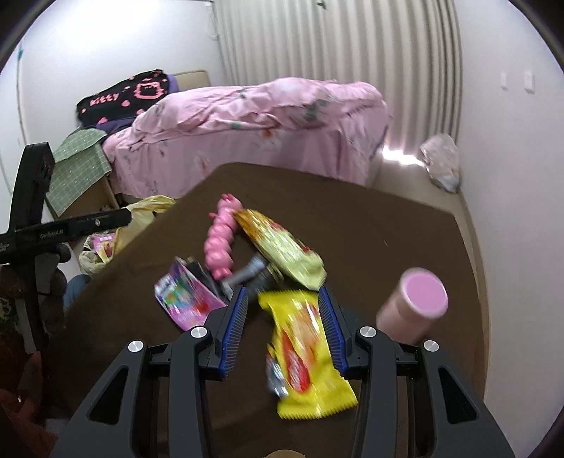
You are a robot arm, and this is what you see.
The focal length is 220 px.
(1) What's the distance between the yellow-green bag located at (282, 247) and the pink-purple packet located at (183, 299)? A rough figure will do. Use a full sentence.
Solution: Taking depth into account, the yellow-green bag located at (282, 247) and the pink-purple packet located at (183, 299) are 129 mm apart.
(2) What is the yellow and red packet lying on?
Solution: A dark brown tabletop
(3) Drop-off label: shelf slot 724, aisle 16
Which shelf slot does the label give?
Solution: The label gives shelf slot 724.
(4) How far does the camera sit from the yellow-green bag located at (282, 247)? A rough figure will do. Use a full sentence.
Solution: The depth of the yellow-green bag located at (282, 247) is 253 mm.
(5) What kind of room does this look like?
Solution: A bedroom
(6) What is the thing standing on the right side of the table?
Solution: It is a pink cylindrical container with a lighter pink end.
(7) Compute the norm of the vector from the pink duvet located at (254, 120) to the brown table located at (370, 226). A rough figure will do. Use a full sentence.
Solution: In the real scene, the pink duvet located at (254, 120) and the brown table located at (370, 226) are separated by 427 mm, point to point.
